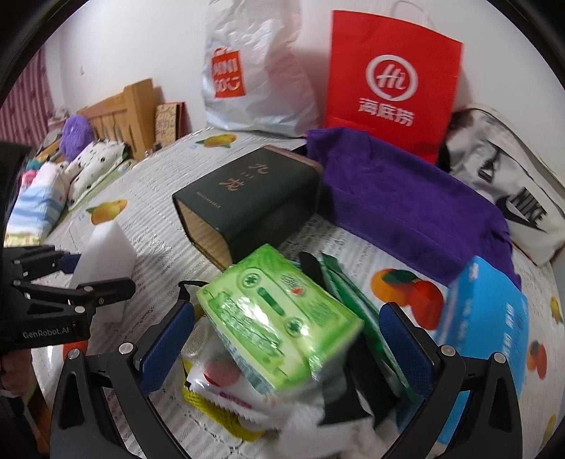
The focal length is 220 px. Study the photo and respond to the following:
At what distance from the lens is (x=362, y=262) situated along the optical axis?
199 mm

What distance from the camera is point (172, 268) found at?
18.5 cm

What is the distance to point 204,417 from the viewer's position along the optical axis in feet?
0.336

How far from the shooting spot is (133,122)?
24.47 inches

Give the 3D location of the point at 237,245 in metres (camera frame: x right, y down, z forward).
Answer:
(-0.034, 0.003, 0.148)

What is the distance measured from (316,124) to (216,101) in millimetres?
208

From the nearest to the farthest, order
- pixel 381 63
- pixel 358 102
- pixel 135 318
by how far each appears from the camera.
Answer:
pixel 135 318, pixel 381 63, pixel 358 102

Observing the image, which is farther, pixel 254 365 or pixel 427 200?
pixel 427 200

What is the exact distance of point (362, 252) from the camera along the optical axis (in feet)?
0.682

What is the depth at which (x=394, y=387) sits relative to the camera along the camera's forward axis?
0.095 m

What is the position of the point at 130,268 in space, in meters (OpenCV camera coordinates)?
(-0.147, 0.027, 0.164)

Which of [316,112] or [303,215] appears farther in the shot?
[316,112]

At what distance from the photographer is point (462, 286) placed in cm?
13.8

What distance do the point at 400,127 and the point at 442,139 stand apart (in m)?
0.081

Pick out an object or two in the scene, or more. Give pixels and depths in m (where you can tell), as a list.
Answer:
- red paper bag (392, 85): 0.259 m
- blue tissue box (484, 335)
- grey Nike bag (512, 184)
- green tissue pack (279, 318): 0.095 m
- white plastic bag (254, 71): 0.272 m
- purple towel (406, 201): 0.263 m

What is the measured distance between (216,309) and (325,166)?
258mm

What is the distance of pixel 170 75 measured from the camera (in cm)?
54.5

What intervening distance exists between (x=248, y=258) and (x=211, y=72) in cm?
40.3
